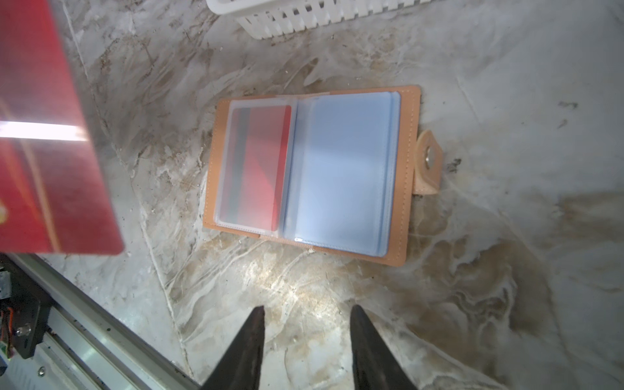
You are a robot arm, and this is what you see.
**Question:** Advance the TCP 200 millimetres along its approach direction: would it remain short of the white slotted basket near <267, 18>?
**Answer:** Nope

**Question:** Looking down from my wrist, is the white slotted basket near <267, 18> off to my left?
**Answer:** Yep

